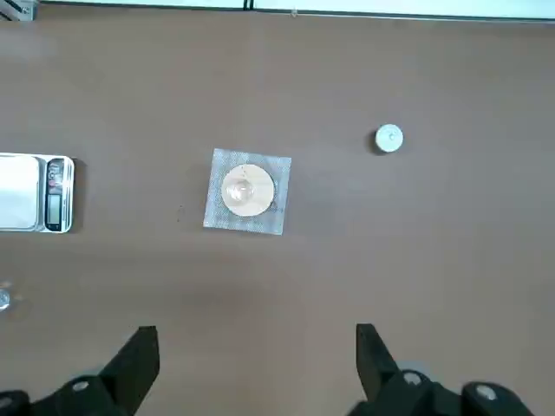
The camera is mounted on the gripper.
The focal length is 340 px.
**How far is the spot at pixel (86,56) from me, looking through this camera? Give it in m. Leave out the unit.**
0.660

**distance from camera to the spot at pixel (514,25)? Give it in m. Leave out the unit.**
0.666

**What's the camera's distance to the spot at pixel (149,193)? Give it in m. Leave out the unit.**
0.663

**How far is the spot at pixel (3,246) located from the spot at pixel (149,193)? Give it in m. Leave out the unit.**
0.309

